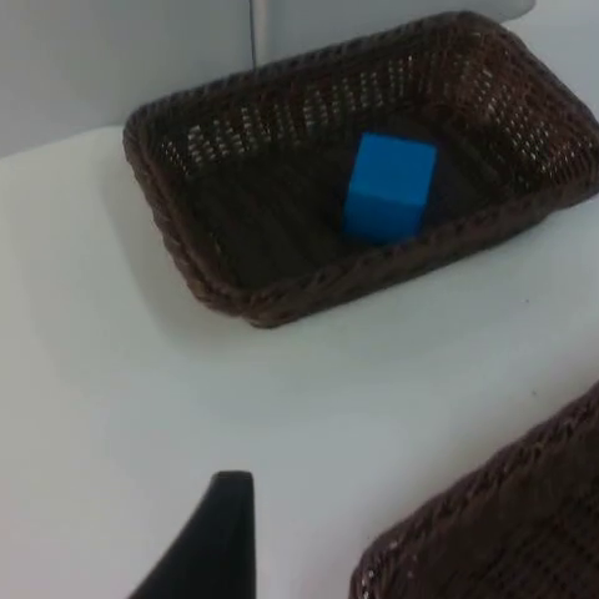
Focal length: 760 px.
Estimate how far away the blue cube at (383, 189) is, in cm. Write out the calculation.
Physical size ≈ 4.8 cm
Edge pixels: (351, 182), (427, 199)
Size in the image = √((427 - 351)² + (199 - 182)²) = 78 px
Depth = focal length · physical size / size in the image = 760 · 4.8 / 78 = 46.8 cm
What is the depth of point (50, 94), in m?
0.572
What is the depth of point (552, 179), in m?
0.534
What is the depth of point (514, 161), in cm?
55.9
